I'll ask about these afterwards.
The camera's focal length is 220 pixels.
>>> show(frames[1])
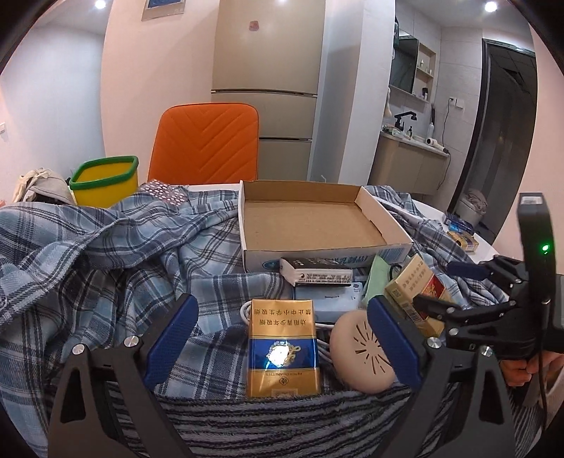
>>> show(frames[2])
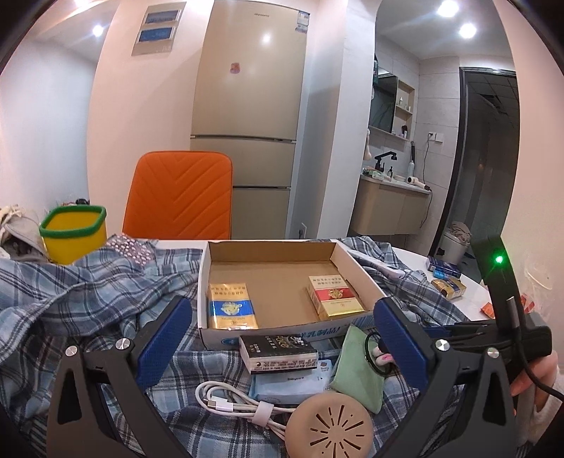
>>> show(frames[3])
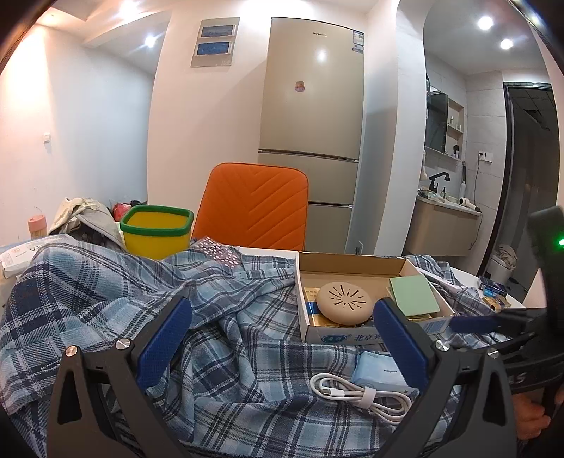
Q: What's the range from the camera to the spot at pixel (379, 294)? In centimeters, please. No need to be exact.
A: 35
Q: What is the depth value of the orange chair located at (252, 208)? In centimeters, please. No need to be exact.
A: 67
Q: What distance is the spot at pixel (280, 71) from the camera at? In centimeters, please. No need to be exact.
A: 84
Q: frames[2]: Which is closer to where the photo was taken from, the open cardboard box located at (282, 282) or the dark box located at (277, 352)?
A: dark box
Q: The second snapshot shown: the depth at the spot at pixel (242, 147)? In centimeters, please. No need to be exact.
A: 95
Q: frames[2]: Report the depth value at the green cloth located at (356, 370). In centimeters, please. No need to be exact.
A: 17
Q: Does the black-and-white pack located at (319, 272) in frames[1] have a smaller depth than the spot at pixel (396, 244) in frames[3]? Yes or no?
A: Yes.
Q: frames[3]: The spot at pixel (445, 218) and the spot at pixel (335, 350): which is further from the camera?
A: spot at pixel (445, 218)
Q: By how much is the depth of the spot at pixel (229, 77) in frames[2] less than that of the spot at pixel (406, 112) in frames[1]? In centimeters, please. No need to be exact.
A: 54
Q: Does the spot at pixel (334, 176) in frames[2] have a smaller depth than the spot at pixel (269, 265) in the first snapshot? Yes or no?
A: No.
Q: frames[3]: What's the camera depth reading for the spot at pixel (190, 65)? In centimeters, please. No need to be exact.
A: 116
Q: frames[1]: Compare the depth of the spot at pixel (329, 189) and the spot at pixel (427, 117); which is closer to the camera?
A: spot at pixel (329, 189)
